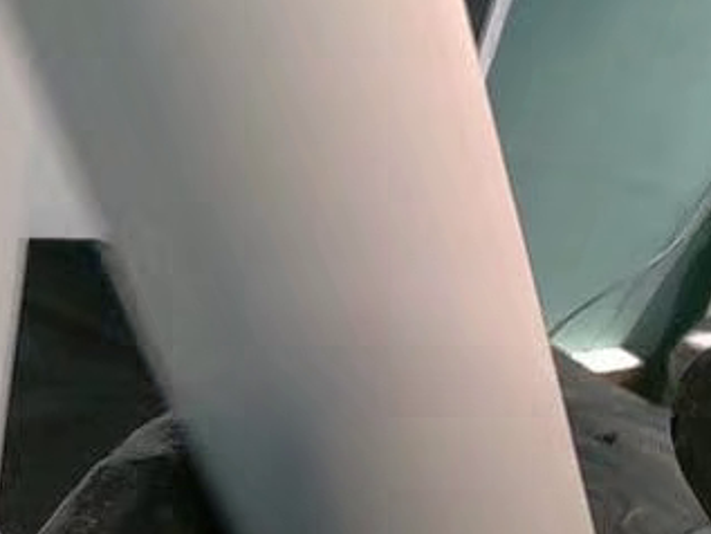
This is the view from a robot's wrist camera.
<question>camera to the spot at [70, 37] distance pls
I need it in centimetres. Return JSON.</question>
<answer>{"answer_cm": 7}</answer>
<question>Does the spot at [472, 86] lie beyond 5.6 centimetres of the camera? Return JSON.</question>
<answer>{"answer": true}</answer>
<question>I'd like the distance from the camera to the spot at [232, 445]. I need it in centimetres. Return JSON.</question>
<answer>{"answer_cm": 8}</answer>
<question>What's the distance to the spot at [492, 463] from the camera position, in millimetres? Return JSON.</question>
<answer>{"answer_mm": 77}</answer>
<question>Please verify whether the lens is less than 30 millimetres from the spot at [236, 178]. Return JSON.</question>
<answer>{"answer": false}</answer>
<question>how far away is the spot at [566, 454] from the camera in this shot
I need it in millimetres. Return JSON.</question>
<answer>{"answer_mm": 86}</answer>
